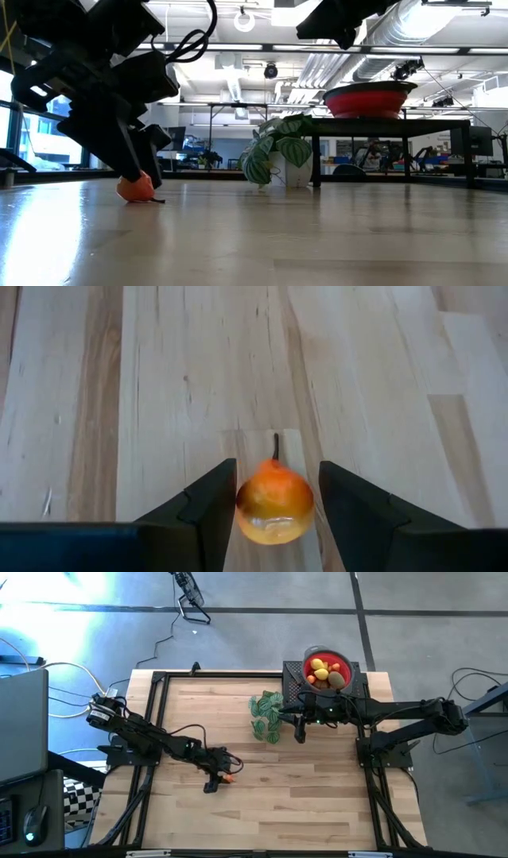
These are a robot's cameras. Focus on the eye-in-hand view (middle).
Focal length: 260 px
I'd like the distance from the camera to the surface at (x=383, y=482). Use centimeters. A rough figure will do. 14 cm
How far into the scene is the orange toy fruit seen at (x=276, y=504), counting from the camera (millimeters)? 93 mm
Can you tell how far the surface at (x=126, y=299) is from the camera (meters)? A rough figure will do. 0.13 m
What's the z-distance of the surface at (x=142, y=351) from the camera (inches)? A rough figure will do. 5 in
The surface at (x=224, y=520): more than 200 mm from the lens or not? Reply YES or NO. NO
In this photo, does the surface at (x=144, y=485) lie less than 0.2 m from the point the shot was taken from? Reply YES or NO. YES
